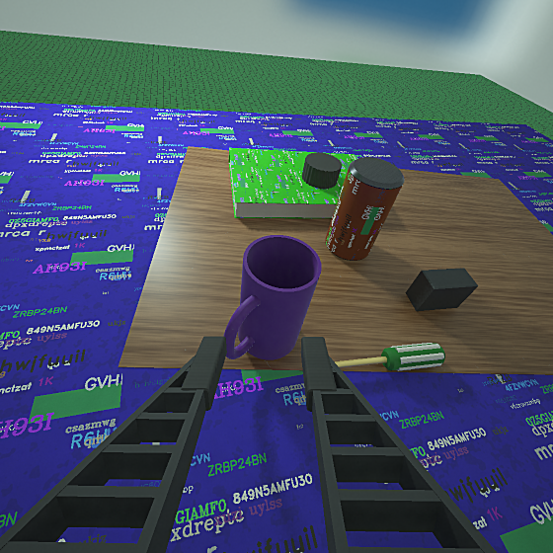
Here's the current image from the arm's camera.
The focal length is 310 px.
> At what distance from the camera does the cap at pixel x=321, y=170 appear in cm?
46.8 cm
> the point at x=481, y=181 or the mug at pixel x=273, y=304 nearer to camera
The mug at pixel x=273, y=304
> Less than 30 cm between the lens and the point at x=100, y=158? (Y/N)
N
